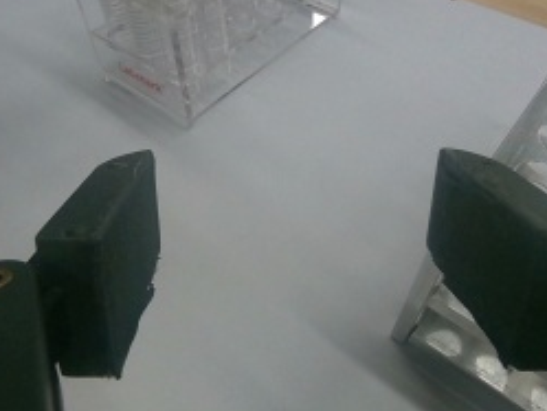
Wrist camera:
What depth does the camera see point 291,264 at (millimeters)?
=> 219
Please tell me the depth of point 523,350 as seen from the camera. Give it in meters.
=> 0.079
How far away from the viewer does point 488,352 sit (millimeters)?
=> 183
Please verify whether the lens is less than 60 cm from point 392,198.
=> Yes.
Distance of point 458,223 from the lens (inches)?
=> 3.7
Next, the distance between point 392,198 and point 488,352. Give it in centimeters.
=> 8.6
